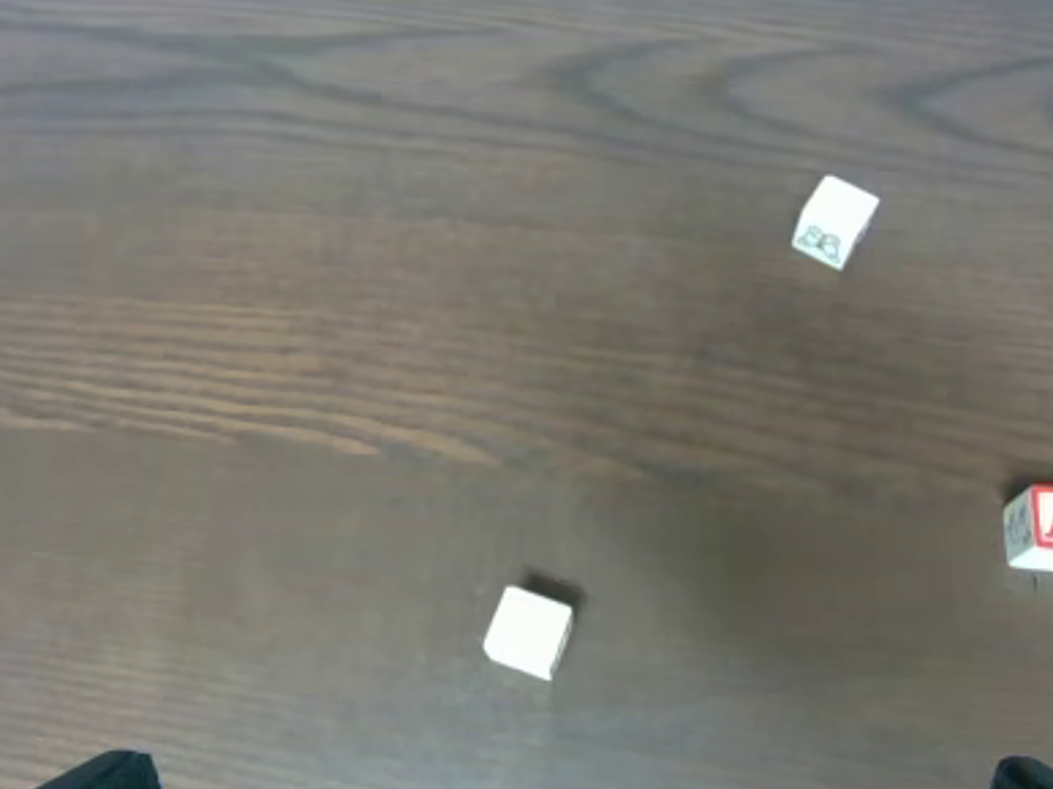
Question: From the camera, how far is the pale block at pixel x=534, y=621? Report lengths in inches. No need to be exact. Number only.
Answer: 15

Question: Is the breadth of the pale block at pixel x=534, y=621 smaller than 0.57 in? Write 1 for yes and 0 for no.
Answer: 0

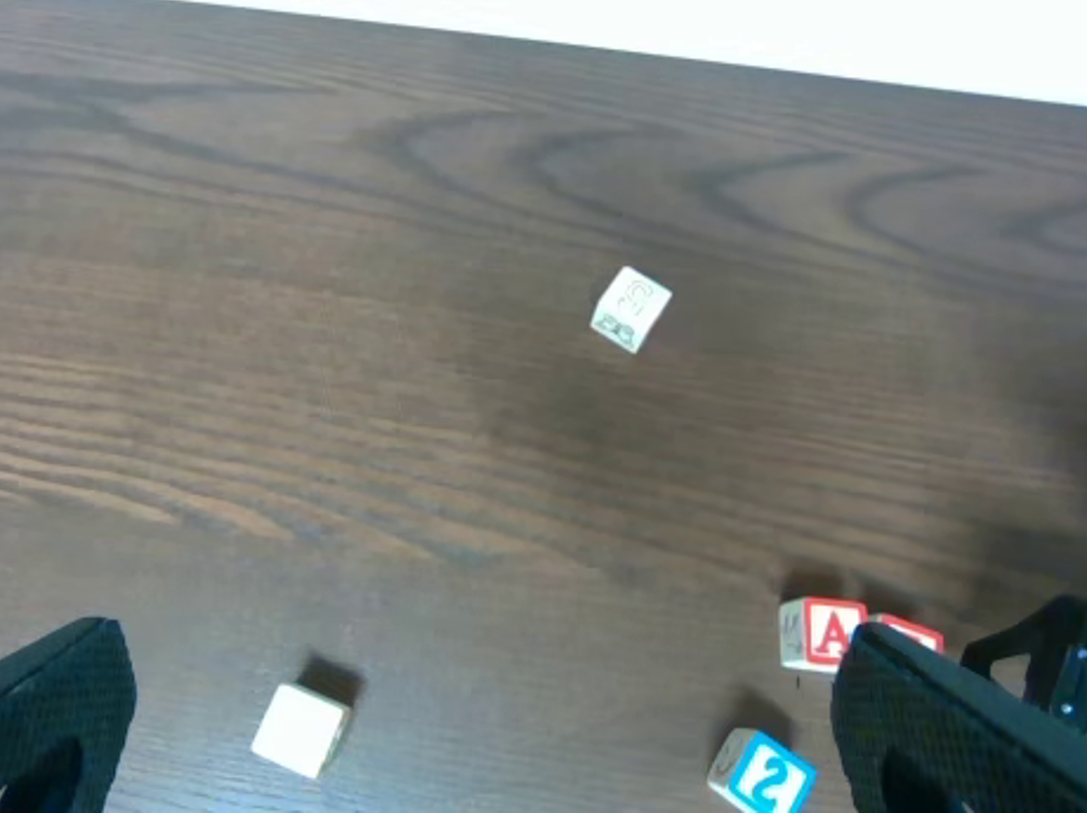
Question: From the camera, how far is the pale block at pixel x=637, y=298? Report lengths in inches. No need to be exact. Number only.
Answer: 16

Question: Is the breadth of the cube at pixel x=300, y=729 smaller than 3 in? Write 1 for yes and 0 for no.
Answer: 1

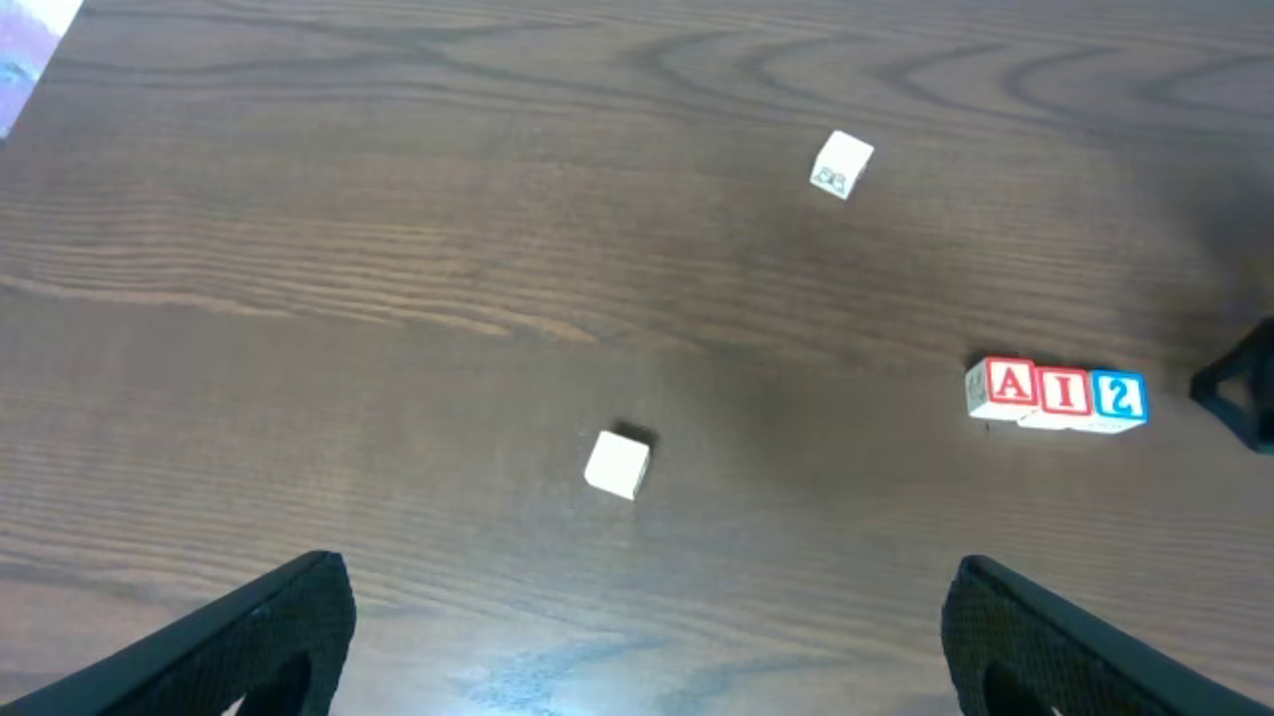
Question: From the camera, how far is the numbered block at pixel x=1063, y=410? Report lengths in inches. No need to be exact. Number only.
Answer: 15

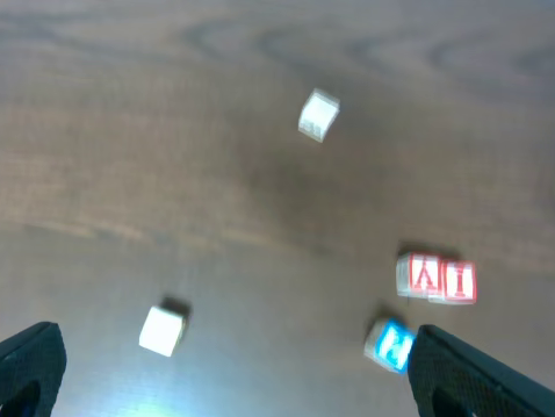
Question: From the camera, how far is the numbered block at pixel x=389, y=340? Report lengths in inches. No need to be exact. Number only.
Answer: 13

